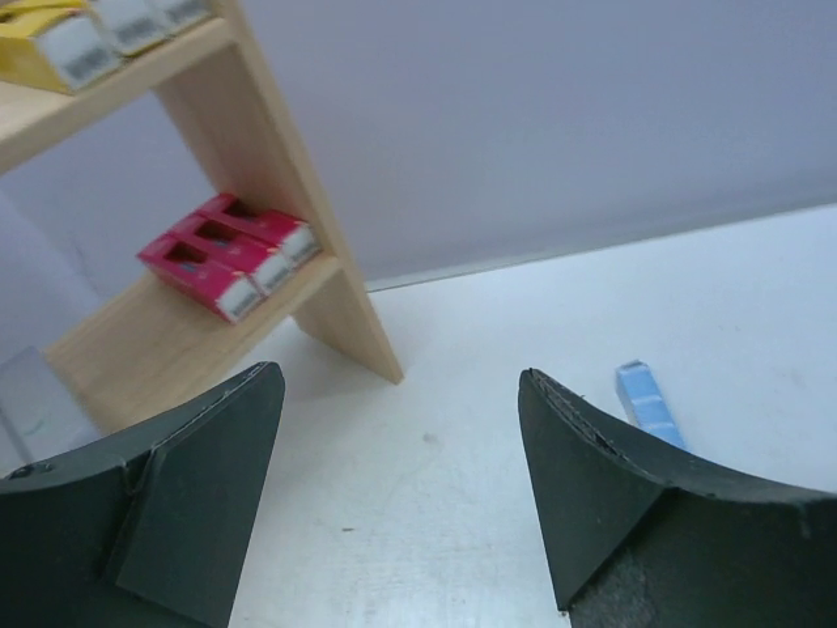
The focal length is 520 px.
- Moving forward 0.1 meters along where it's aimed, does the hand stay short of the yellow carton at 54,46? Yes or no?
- yes
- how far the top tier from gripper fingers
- 0.276 meters away.
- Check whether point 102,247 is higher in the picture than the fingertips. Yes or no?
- Yes.
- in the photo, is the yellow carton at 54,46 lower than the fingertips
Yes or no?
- No.
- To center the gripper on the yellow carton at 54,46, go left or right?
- The yellow carton at 54,46? left.
